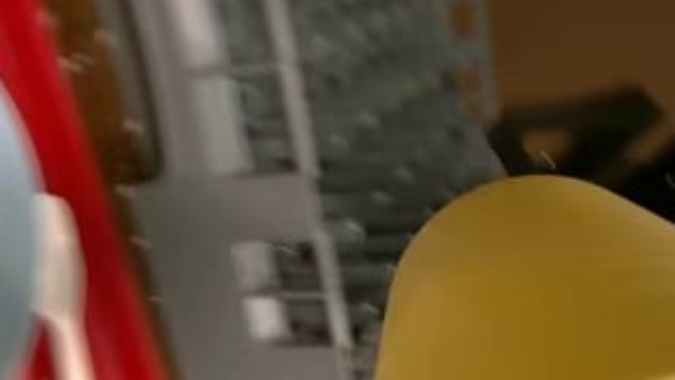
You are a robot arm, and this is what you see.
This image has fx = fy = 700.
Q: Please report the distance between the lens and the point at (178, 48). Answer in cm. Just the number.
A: 32.3
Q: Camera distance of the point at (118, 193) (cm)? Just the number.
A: 35.3
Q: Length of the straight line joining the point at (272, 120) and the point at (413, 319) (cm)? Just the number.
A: 23.6
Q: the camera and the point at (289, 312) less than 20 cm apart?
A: no
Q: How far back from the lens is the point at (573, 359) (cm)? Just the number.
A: 6.5
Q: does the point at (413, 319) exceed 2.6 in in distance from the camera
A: yes
